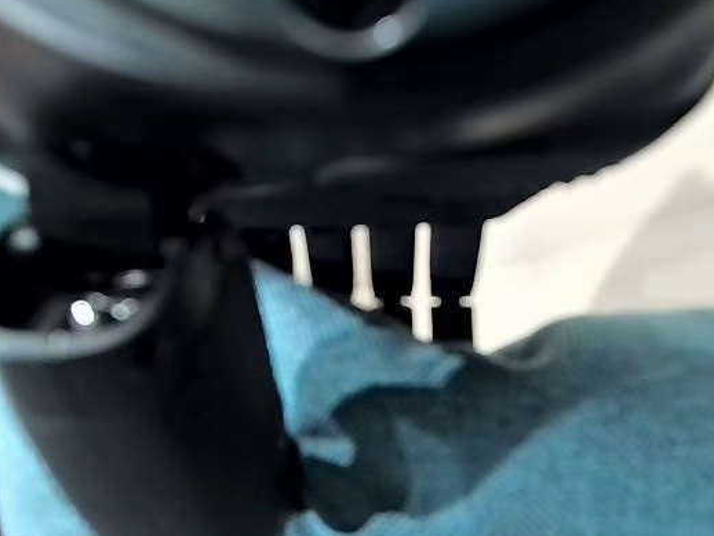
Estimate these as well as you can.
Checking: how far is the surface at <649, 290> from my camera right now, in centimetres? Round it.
30 cm
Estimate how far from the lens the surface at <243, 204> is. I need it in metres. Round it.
0.07 m
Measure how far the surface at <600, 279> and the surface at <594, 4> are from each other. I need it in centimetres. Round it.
33 cm
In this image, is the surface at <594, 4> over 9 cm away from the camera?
No
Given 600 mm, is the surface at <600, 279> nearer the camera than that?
Yes
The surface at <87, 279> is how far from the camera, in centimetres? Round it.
8 cm
